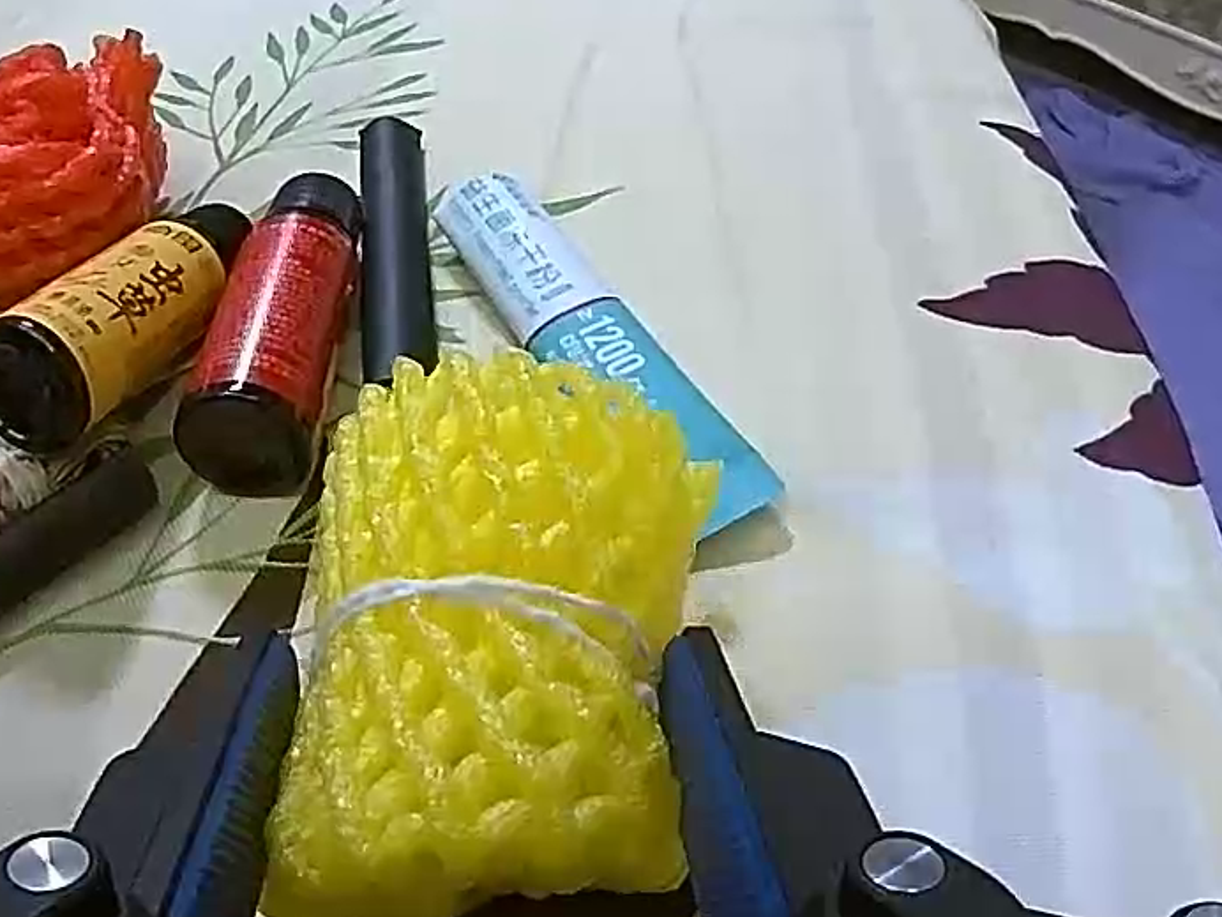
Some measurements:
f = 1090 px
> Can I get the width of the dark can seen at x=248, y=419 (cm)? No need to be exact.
About 2 centimeters, judging by the image.
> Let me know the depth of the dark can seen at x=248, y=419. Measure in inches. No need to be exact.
Roughly 7 inches.
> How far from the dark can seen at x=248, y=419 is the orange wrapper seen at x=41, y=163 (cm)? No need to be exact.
7 centimeters
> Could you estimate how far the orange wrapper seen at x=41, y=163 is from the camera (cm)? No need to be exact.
I'd say 19 centimeters.
